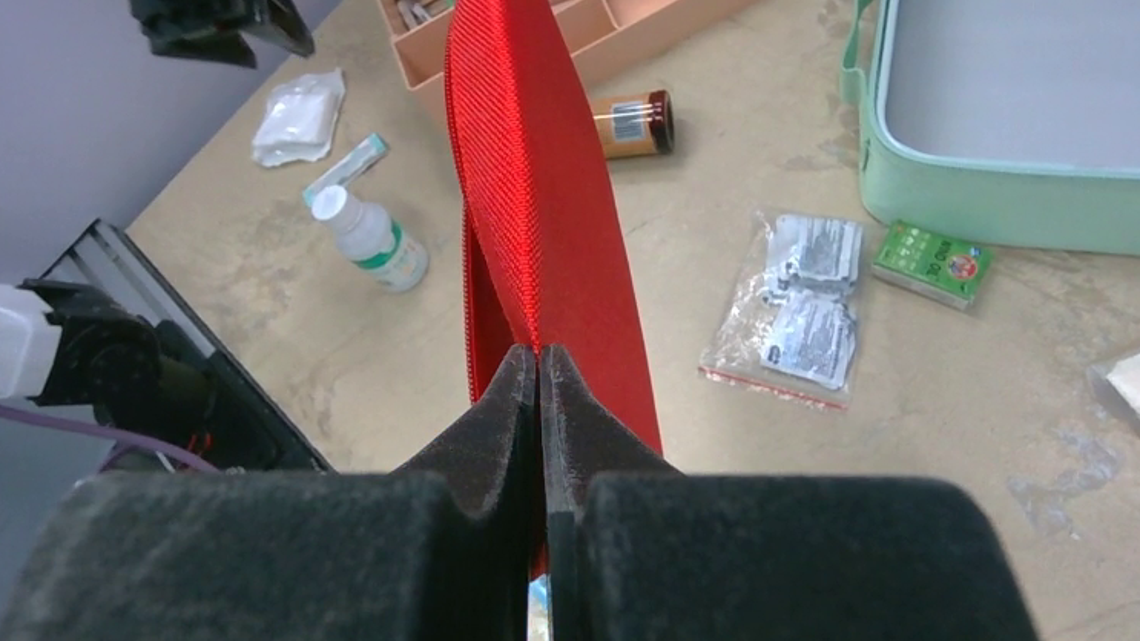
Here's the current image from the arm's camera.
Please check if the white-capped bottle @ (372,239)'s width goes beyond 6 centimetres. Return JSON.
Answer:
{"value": false}
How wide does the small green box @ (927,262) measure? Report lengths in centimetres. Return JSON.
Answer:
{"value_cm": 3.7}
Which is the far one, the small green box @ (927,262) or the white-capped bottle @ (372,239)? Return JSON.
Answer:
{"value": "white-capped bottle"}
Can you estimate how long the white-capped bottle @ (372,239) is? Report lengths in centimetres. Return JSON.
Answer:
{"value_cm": 10.2}
